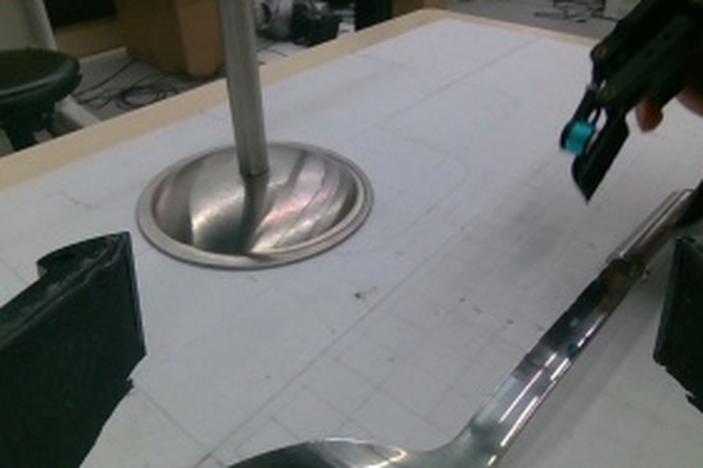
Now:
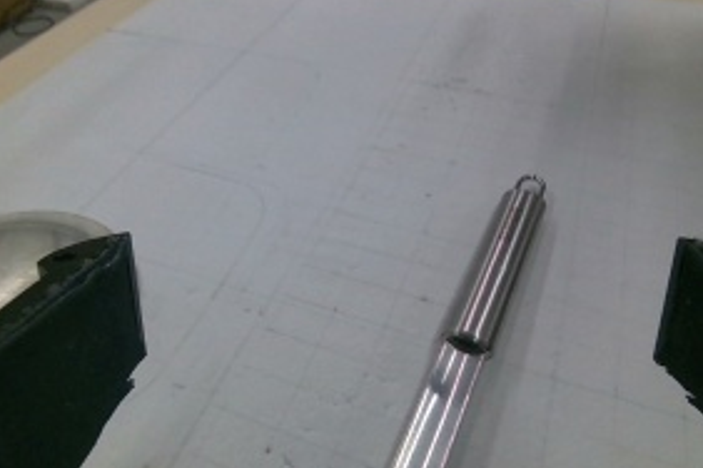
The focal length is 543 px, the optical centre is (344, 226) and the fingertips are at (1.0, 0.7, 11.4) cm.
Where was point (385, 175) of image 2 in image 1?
[566, 171]
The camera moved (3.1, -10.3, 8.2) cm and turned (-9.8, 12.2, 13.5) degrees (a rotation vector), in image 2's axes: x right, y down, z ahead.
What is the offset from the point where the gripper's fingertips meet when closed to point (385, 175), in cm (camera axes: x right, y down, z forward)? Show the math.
In image 1: (566, 171)
Lens distortion: small
With the camera's turn undone = (566, 171) rotated by (9.8, -12.2, -13.5) degrees = (418, 44)
Shift in y = 44 − 175 = -131 px
Pixels from centre = 44 − 226 = -182 px
Depth = (focal length × move down − pixels from centre × move ahead) ÷ shift = (543 × (-10.3) − (-182) × 8.2) ÷ (-131) = (-5592.9 − (-1492.4)) ÷ (-131) = -4100.5 ÷ (-131) = 31.3 cm
Right of the camera = (x − centre x) × depth ÷ focal length = (385 − 344) × 31.3 ÷ 543 = 2.4 cm
Down from the camera = (y − centre y) × depth ÷ focal length = (175 − 226) × 31.3 ÷ 543 = -2.9 cm
Offset = (right, down, depth) − fingertips = (2.4, -2.9, 31.3) − (1.0, 0.7, 11.4) = (1.4, -3.6, 19.9) cm
Between the fingers? no
